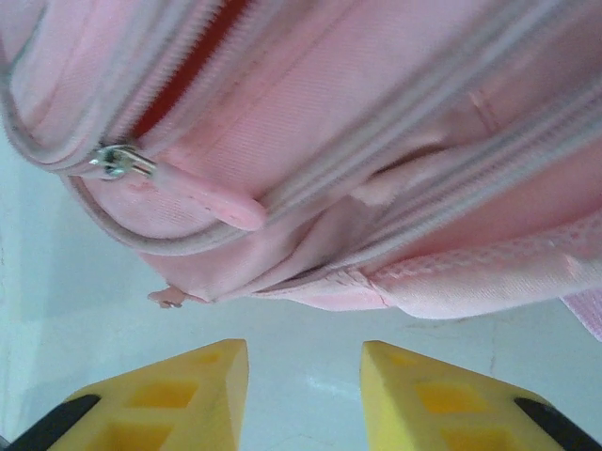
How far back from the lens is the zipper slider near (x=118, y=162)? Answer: I'd say 10.1 centimetres.
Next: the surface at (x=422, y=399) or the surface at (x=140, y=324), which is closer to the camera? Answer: The surface at (x=422, y=399) is nearer the lens.
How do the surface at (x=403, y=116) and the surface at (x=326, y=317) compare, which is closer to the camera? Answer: the surface at (x=403, y=116)
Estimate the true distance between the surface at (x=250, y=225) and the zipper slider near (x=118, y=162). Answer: They're about 4.1 centimetres apart.
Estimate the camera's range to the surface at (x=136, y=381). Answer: It's about 6.9 centimetres away.
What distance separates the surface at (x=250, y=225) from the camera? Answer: 10.0 centimetres.
